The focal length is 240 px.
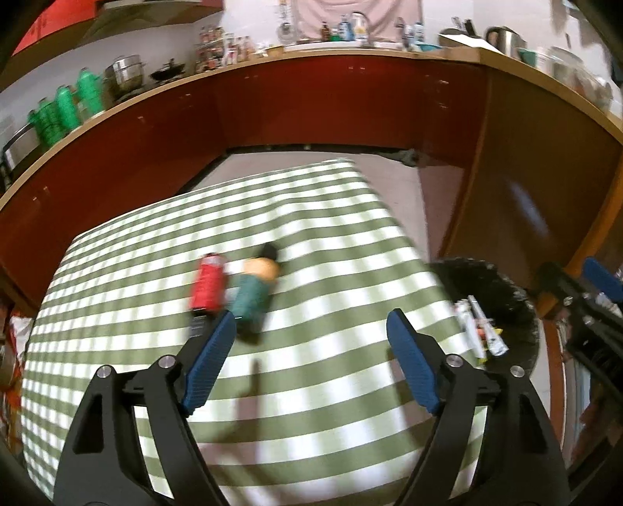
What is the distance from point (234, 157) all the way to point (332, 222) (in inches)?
74.15

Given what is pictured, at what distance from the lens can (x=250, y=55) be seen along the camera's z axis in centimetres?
145.9

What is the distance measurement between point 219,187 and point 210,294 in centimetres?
19.3

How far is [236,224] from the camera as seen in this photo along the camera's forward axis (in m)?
0.235

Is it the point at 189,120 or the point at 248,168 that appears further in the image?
the point at 248,168

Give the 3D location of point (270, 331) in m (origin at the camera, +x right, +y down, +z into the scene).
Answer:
(-0.028, 0.052, 0.151)

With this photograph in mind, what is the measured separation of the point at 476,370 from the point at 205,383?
4.08 inches

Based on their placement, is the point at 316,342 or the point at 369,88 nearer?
the point at 316,342

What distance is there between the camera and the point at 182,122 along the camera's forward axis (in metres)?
1.233

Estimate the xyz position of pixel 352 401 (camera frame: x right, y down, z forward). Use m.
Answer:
(0.022, 0.083, 0.114)

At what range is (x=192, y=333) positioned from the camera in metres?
0.133

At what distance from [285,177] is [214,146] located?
1.675 meters

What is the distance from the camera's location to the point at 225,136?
5.644ft

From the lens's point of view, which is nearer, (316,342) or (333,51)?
(316,342)

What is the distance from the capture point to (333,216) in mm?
227

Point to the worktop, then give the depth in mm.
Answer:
[331,389], 120 mm

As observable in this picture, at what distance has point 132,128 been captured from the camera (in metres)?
0.888

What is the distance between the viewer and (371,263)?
18.5 centimetres
